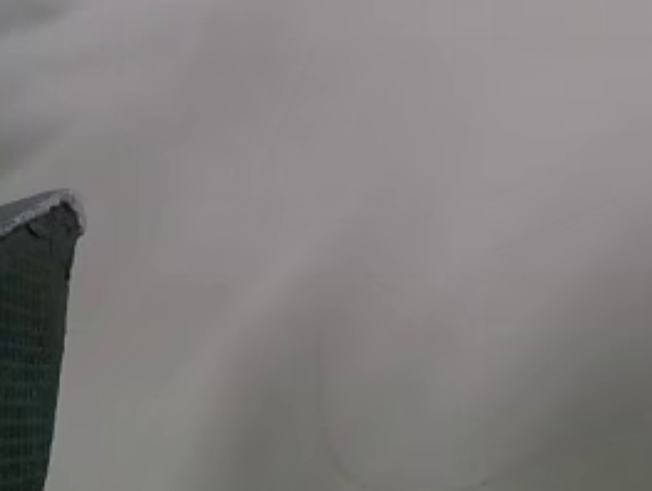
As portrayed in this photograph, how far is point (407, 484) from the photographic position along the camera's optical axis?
0.485ft

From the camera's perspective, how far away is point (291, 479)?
0.154 metres

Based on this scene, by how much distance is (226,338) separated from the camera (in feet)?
0.571

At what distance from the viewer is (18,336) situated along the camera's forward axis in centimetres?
8.6

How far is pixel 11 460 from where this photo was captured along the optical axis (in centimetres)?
8.3

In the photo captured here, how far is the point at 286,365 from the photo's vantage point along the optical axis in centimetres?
16.7

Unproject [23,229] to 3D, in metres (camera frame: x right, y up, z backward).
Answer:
(-0.028, 0.001, -0.089)

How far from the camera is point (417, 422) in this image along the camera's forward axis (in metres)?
0.154

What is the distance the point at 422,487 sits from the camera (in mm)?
147

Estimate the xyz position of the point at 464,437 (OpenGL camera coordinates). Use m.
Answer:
(0.021, -0.029, -0.150)

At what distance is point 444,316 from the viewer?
164mm
